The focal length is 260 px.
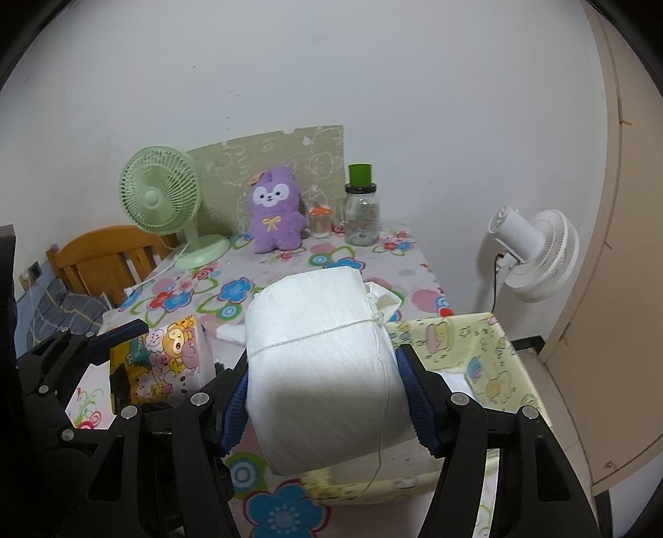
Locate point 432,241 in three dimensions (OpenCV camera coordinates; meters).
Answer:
(0.318, -0.130, 0.740)

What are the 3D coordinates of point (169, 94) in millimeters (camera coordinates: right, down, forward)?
(-463, -546, 473)

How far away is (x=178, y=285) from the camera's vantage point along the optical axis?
1.715 ft

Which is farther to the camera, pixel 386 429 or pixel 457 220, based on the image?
pixel 457 220

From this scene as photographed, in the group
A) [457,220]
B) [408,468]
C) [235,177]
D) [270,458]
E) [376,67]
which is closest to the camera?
[270,458]

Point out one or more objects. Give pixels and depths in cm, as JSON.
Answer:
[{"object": "white roll", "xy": [323, 372], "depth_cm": 9.4}, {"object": "yellow fabric bin", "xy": [476, 351], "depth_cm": 25.1}, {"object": "white fan", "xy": [534, 253], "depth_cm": 52.4}]

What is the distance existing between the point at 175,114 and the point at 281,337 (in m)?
0.782

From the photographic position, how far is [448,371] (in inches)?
10.77

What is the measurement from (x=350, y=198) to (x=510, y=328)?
39.66 inches

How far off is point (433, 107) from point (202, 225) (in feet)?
2.488

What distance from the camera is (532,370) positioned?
0.964 meters

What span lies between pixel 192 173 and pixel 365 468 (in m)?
0.585

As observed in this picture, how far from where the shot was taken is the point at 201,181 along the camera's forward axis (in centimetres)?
64.3

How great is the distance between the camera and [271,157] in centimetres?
61.3

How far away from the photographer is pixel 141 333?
146 millimetres

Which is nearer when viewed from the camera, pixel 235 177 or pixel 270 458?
pixel 270 458

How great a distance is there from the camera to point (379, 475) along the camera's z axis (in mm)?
192

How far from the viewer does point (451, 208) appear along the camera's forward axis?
67.8 cm
